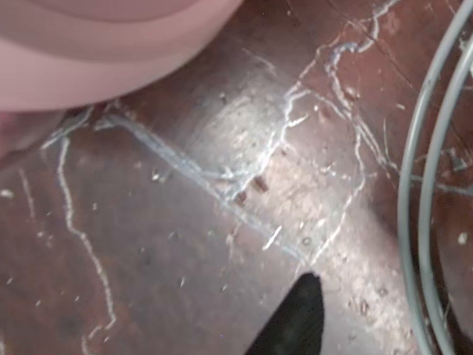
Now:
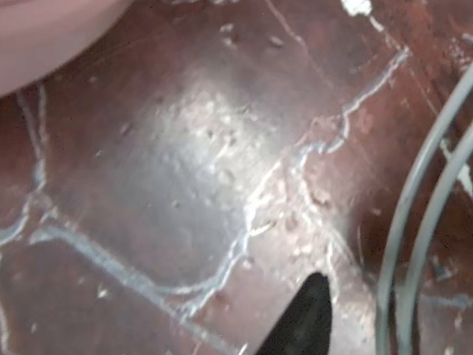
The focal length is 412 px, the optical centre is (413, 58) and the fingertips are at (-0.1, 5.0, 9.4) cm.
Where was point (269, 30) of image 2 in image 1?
out of view
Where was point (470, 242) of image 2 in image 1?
out of view
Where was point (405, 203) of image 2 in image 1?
[424, 98]
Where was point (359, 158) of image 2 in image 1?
[387, 57]
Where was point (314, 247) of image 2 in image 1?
[344, 138]
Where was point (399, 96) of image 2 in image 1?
[424, 1]
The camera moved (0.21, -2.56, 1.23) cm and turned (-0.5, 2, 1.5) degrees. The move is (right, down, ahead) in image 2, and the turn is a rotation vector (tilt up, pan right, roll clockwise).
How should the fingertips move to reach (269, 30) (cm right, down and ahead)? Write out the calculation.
In image 1: out of view, so can't triangulate
Estimated depth ~ 10.7 cm
Right of the camera = (x - centre x) * depth / focal length = (269 - 413) * 10.7 / 412 = -3.7 cm
Down from the camera = (y - centre y) * depth / focal length = (30 - 58) * 10.7 / 412 = -0.7 cm
Offset = (right, down, depth) - fingertips = (-3.7, -0.7, 10.7) - (-0.1, 5.0, 9.4) = (-3.6, -5.7, 1.3) cm
Between the fingers? no
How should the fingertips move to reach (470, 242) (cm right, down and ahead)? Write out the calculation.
In image 1: out of view, so can't triangulate
Estimated depth ~ 10.8 cm
Right of the camera ~ 1.5 cm
Down from the camera ~ 4.5 cm
Offset = (right, down, depth) - fingertips = (1.5, 4.5, 10.8) - (-0.1, 5.0, 9.4) = (1.6, -0.5, 1.4) cm
Between the fingers? maybe
